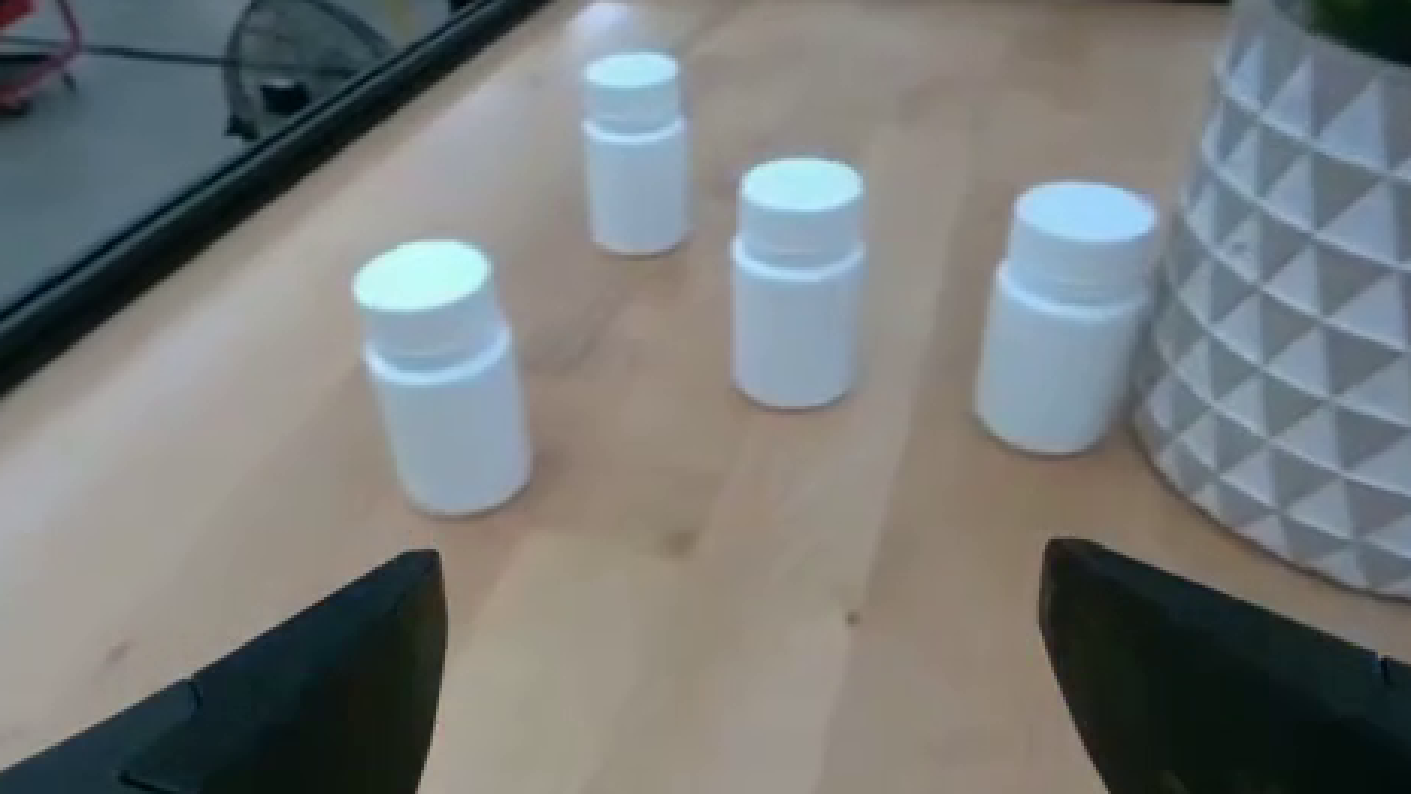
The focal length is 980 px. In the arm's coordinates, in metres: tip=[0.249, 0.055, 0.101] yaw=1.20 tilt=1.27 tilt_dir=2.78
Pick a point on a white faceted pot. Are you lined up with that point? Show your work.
White faceted pot: pixel (1397, 304)
Where the gripper would land if it went straight down: below the image
Offset right in the image ≈ 0.147 m
Offset up in the image ≈ 0.099 m
Image right, in the arm's axes = (cos(yaw), sin(yaw)) = (cos(1.20), sin(1.20)) = (0.362, 0.932)
Image up, in the arm's axes = (-sin(yaw), cos(yaw)) = (-0.932, 0.362)
Move = offset right · image right + offset up · image up = 0.147 · (0.362, 0.932) + 0.099 · (-0.932, 0.362) = (-0.039, 0.173) m
Goal = tip + move = (0.249, 0.055) + (-0.039, 0.173) = (0.210, 0.228) m
Distance to move = √((-0.039)² + 0.173²) = 0.177 m
Lined up (within 0.02 m)? 0.177 ≥ 0.02, so no
